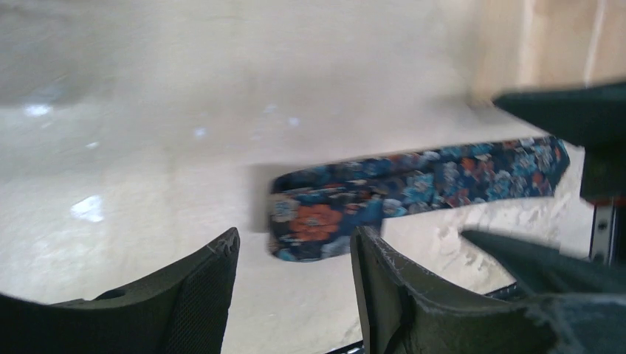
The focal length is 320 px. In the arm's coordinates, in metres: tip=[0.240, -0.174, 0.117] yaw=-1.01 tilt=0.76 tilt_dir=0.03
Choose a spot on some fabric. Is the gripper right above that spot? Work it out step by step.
Fabric: pixel (331, 198)
Spot straight below the gripper: (245, 187)
Offset right in the image ≈ 0.050 m
Offset up in the image ≈ -0.003 m
Image right, in the arm's axes = (cos(yaw), sin(yaw)) = (cos(-1.01), sin(-1.01)) = (0.532, -0.847)
Image up, in the arm's axes = (-sin(yaw), cos(yaw)) = (0.847, 0.532)
Move = offset right · image right + offset up · image up = 0.050 · (0.532, -0.847) + (-0.003) · (0.847, 0.532) = (0.024, -0.044) m
Target = tip + move = (0.240, -0.174) + (0.024, -0.044) = (0.264, -0.218) m
Length of the move = √(0.024² + (-0.044)²) = 0.050 m
Lined up (within 0.02 m)? 0.050 ≥ 0.02, so no
